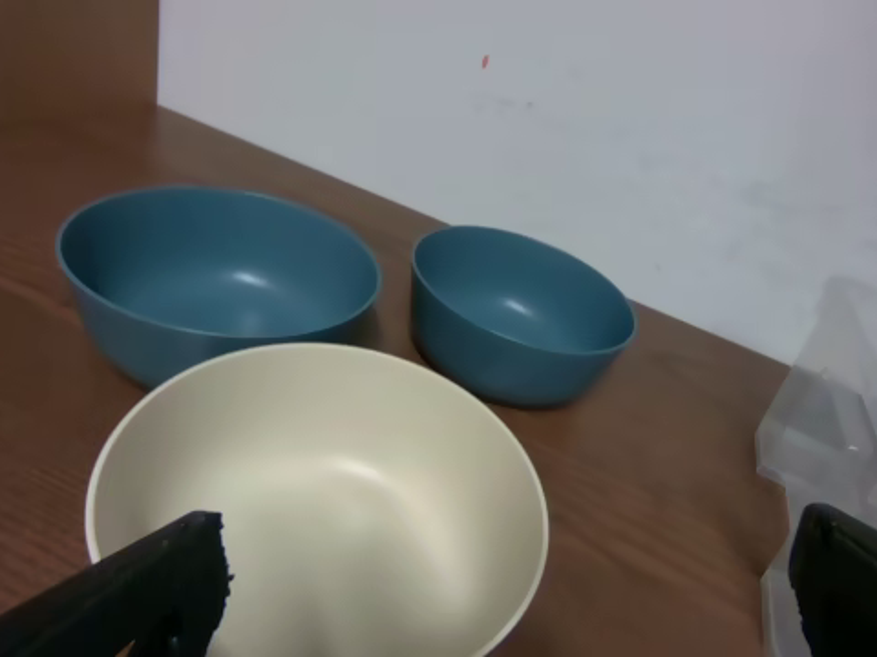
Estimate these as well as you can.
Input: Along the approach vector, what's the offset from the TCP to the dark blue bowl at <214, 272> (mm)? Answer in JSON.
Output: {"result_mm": 315}
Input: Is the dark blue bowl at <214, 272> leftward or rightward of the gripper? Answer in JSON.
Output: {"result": "left"}
